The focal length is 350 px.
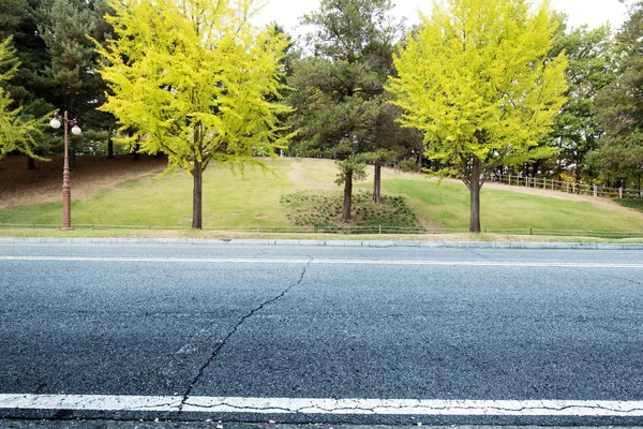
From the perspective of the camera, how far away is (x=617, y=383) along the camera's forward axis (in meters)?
2.29

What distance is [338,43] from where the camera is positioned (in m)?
19.7

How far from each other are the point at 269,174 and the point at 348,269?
28.2m

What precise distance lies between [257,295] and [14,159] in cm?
4184

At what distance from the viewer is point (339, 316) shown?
3.46 metres

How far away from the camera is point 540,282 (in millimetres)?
4980

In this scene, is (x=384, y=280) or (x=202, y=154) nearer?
(x=384, y=280)

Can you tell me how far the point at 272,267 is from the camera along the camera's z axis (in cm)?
591

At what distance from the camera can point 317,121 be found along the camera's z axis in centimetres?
1852

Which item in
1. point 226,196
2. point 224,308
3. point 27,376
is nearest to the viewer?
point 27,376

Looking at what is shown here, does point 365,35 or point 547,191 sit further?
point 547,191

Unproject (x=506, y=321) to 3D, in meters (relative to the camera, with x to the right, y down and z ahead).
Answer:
(1.78, 1.03, 3.41)

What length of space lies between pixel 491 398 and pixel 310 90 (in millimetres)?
18397

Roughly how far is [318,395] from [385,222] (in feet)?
66.4

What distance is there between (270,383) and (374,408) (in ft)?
2.20

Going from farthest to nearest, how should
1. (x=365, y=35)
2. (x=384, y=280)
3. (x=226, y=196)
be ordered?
1. (x=226, y=196)
2. (x=365, y=35)
3. (x=384, y=280)

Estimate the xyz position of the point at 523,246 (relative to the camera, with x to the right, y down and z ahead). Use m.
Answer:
(6.28, 0.98, 10.99)

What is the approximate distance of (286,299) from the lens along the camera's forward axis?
4.01 metres

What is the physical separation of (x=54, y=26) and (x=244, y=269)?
1253 inches

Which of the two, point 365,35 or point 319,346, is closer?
point 319,346

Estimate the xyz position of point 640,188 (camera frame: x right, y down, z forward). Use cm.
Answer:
(3553, -293, 3941)

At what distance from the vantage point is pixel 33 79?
25.6m

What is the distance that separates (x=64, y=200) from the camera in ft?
45.2
